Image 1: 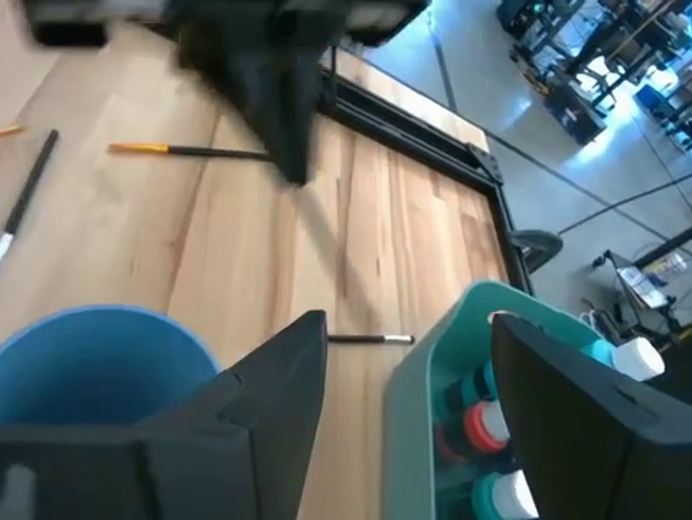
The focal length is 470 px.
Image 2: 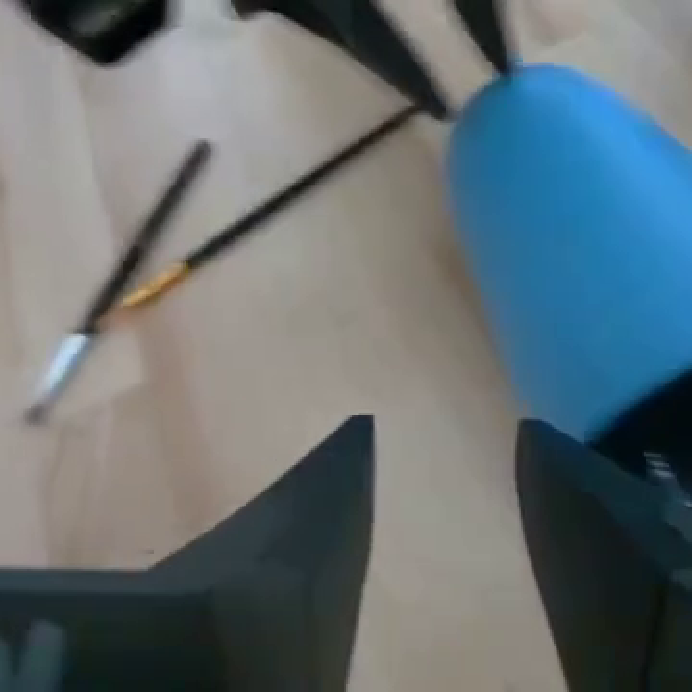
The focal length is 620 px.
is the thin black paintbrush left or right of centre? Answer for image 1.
left
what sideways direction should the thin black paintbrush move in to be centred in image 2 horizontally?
right
